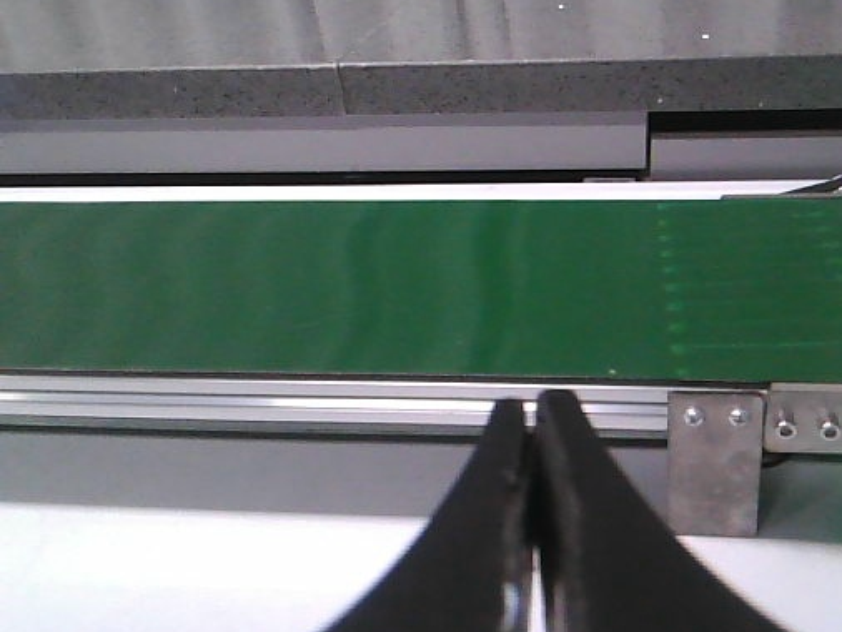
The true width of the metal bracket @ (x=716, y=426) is 3.3 cm.
